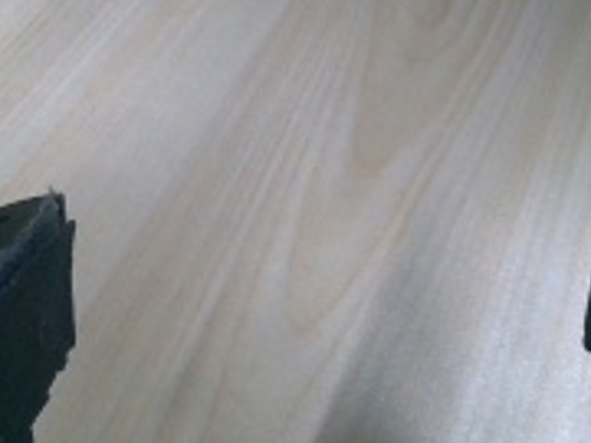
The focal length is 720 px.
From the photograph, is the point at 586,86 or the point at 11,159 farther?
the point at 586,86

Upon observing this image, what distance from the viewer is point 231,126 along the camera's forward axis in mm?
165

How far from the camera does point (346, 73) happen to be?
178 millimetres

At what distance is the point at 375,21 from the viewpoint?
189 mm

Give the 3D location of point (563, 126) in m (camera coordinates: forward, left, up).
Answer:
(0.181, -0.067, 0.024)

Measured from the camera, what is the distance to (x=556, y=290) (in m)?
0.157

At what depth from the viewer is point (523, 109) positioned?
18.1cm

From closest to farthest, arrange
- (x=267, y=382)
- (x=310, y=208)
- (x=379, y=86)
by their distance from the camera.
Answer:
1. (x=267, y=382)
2. (x=310, y=208)
3. (x=379, y=86)

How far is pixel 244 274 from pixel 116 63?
63mm

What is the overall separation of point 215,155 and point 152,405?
5.7 cm

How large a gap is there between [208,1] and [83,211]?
6.9 centimetres

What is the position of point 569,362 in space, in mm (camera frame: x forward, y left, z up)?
(148, -56, -29)

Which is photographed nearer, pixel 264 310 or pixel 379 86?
pixel 264 310

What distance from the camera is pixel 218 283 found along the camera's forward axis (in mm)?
145

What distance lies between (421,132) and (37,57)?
9.4 cm

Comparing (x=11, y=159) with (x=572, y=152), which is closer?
(x=11, y=159)

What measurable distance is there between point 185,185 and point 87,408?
51 mm

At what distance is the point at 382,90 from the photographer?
0.177 metres

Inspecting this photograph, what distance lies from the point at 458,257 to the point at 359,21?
7.1 centimetres

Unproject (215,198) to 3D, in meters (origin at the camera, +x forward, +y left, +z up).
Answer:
(0.155, 0.018, 0.005)

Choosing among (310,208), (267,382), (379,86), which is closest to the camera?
(267,382)

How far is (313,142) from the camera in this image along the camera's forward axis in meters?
0.166

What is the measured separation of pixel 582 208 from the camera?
0.553 ft
